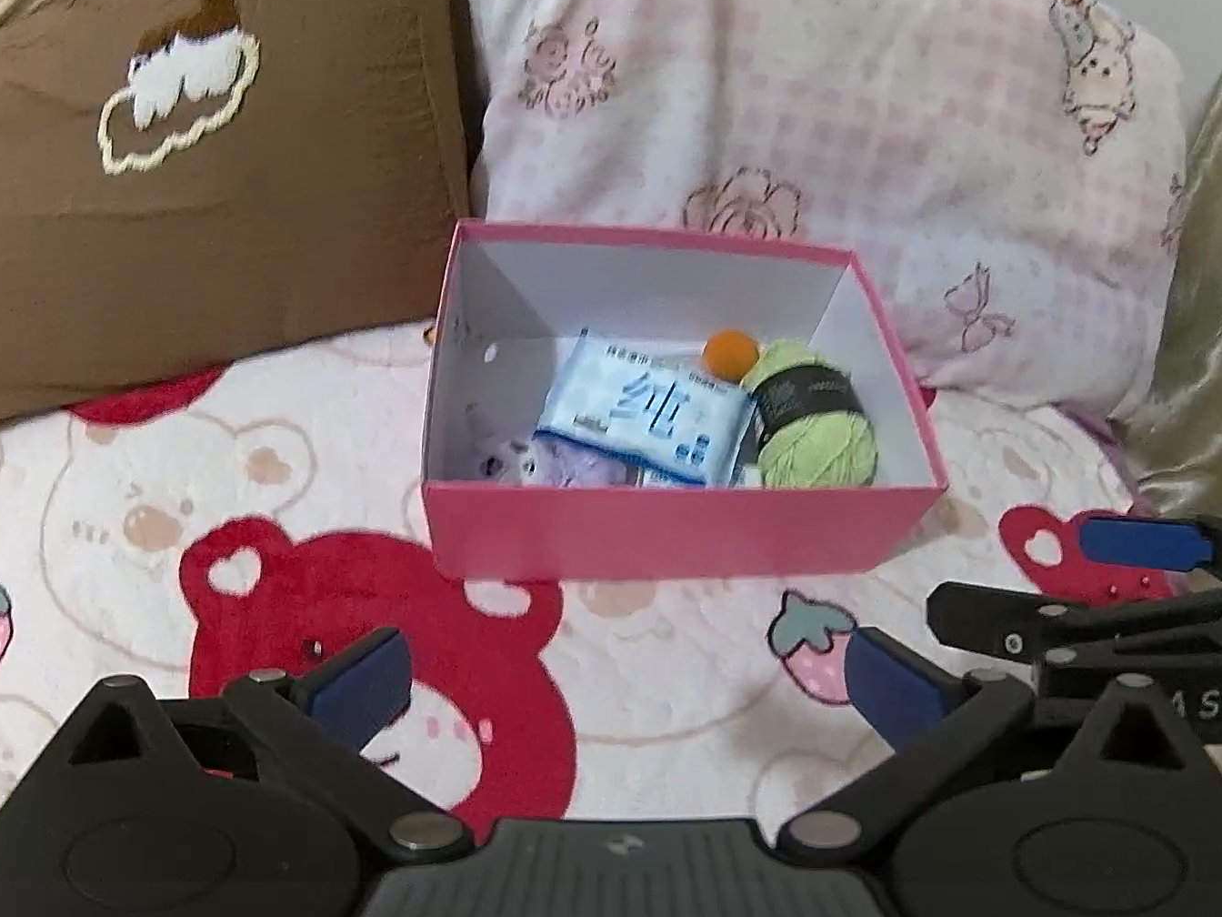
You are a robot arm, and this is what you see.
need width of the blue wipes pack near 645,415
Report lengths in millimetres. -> 73 millimetres
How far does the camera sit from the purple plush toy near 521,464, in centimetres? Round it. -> 40 centimetres
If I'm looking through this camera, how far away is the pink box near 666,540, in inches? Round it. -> 14 inches
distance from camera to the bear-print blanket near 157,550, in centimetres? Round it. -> 37 centimetres
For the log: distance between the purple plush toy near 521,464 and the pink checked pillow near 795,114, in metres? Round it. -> 0.31 metres
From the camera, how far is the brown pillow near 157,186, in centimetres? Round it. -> 36 centimetres
